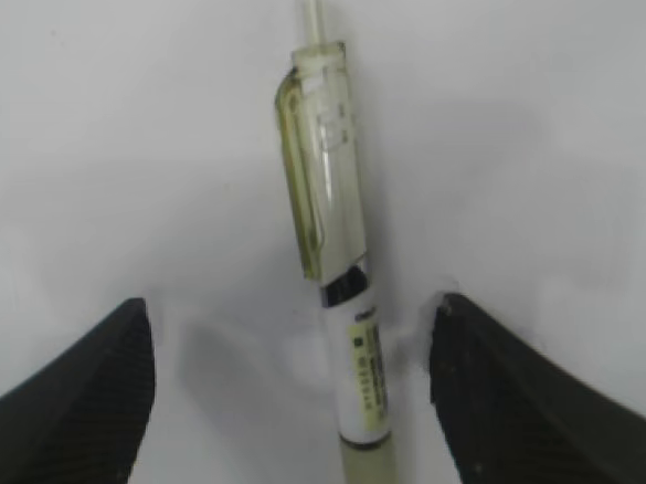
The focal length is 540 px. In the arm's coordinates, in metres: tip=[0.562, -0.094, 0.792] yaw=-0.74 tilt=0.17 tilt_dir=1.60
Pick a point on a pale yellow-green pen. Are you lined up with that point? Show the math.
Pale yellow-green pen: pixel (336, 240)
Where the gripper would land: (291, 301)
Offset right in the image ~ 0.010 m
Offset up in the image ~ 0.019 m
Image right, in the arm's axes = (cos(yaw), sin(yaw)) = (cos(-0.74), sin(-0.74)) = (0.738, -0.674)
Image up, in the arm's axes = (-sin(yaw), cos(yaw)) = (0.674, 0.738)
Move = offset right * image right + offset up * image up = 0.010 * (0.738, -0.674) + 0.019 * (0.674, 0.738) = (0.020, 0.007) m
Target = tip + move = (0.562, -0.094) + (0.020, 0.007) = (0.582, -0.087) m
Distance to move = sqrt(0.020**2 + 0.007**2) = 0.021 m
Lined up (within 0.02 m)? 0.021 >= 0.02, so no
